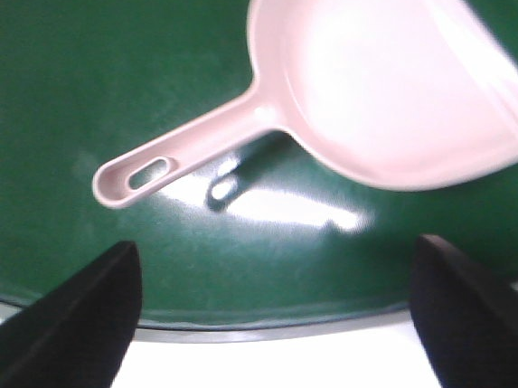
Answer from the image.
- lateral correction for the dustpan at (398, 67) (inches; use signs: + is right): 3.9
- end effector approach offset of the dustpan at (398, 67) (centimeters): 24.4
